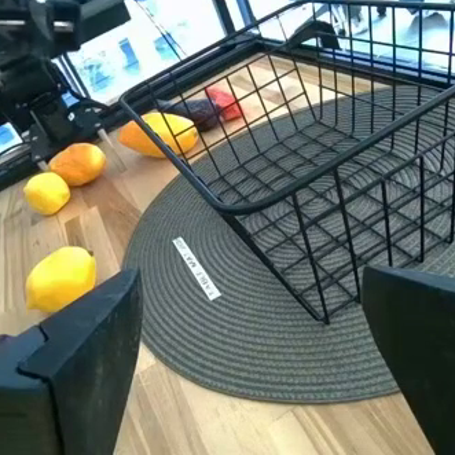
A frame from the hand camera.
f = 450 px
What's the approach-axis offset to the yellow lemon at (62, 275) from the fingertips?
24.6 cm.
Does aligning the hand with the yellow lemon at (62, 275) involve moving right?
No.
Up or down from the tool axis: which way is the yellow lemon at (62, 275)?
Down.
